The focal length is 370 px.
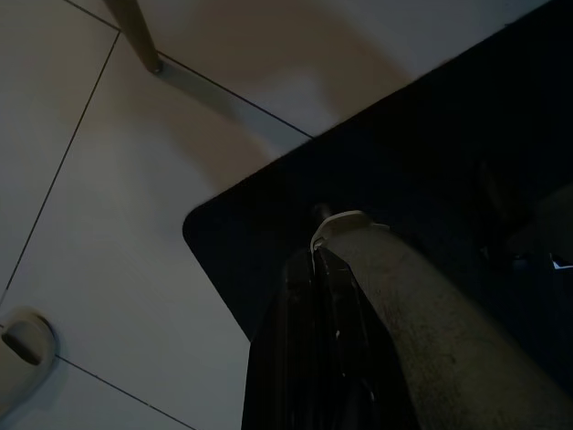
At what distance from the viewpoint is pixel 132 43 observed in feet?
1.452

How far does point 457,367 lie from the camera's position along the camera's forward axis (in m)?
0.087

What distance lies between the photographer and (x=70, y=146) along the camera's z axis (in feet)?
1.848

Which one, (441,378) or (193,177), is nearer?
(441,378)

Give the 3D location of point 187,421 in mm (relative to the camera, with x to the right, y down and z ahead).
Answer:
(-173, 360, 630)

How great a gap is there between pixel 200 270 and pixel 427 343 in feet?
1.776

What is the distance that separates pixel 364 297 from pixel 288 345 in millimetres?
22

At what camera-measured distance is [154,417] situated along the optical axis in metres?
0.627

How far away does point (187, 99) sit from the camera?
0.552m

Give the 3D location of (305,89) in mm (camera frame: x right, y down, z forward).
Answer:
(29, -194, 562)

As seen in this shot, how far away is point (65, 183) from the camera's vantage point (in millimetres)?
573

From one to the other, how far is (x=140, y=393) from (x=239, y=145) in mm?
452

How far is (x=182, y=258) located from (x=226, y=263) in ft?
0.234

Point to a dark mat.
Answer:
[468,134]

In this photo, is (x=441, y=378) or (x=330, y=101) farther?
(x=330, y=101)

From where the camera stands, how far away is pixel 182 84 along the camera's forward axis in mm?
547

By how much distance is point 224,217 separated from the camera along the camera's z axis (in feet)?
1.944
